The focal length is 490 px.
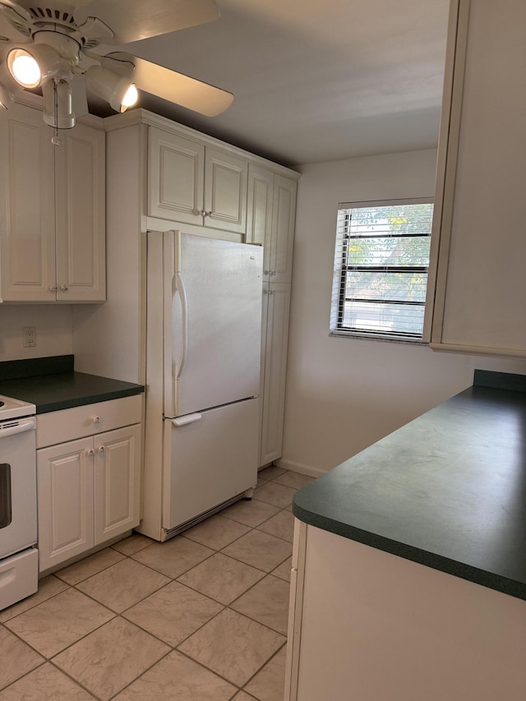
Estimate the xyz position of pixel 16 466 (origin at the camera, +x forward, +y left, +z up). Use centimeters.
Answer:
(213, 108, -51)

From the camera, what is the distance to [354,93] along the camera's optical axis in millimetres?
2359

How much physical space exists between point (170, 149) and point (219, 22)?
0.98 m

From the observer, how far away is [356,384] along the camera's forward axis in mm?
3631

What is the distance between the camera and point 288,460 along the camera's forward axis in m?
4.02

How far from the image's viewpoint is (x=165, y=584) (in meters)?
2.41

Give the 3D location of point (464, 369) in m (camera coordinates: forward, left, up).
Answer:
(3.19, -1.32, -0.12)

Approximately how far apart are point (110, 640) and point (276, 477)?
6.57 ft

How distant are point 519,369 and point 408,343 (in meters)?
0.73

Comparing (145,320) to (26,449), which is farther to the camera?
(145,320)

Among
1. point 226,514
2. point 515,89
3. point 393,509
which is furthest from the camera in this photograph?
point 226,514

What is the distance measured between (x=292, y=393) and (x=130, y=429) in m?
1.61

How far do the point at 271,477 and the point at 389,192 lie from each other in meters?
2.30

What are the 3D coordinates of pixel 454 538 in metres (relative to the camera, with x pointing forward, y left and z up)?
(1.07, -0.42, -0.41)

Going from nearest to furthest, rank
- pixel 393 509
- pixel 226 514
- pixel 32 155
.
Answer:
1. pixel 393 509
2. pixel 32 155
3. pixel 226 514

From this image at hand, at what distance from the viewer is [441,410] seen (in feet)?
7.50

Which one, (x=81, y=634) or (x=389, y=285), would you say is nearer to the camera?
(x=81, y=634)

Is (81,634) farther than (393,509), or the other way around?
(81,634)

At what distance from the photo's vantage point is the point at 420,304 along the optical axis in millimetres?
3318

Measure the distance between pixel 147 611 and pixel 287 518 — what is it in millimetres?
1173

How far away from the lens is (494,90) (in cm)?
95

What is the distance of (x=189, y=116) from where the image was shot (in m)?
2.78

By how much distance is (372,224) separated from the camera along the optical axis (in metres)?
3.49
